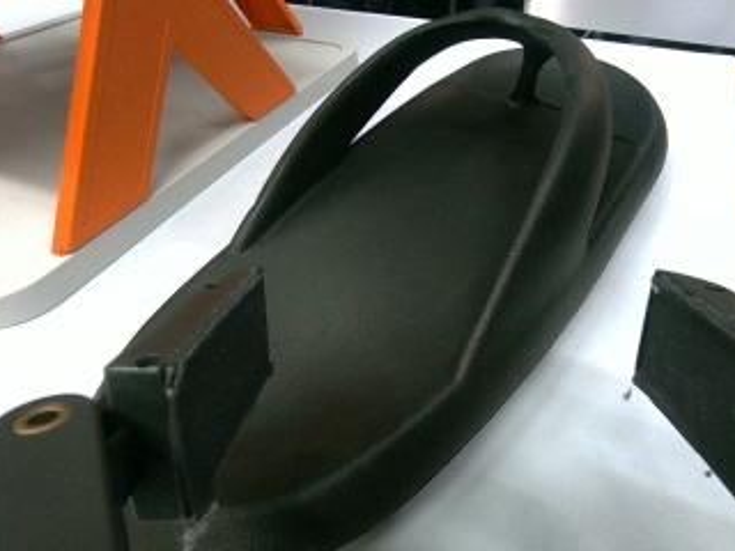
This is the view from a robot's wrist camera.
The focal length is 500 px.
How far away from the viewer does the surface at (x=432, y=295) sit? 14.9 centimetres
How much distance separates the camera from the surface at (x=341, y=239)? 17.1 centimetres
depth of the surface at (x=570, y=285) 14.1 centimetres
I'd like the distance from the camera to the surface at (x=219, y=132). 24.4 centimetres
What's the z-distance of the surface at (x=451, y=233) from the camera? 16.8 centimetres
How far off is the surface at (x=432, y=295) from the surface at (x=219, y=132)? 15.1 centimetres
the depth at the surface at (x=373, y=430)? 11.6 centimetres
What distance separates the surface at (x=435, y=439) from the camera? 11.5 centimetres
